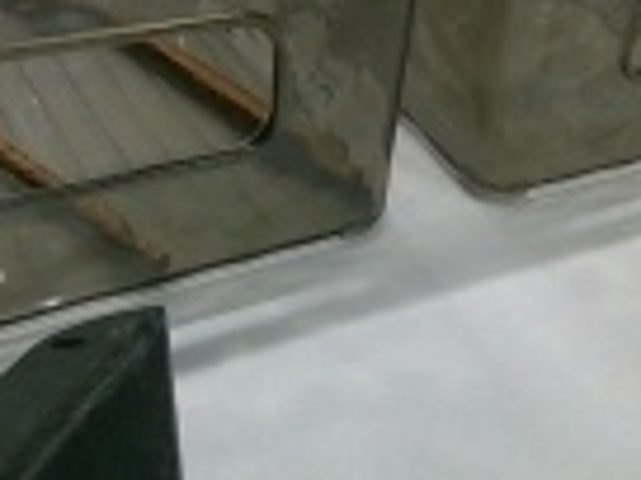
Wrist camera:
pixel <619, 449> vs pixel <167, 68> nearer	Pixel <619, 449>
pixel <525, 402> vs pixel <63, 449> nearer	Pixel <63, 449>
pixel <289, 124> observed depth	0.215 meters
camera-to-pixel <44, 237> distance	0.202 meters
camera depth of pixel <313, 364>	0.210 meters
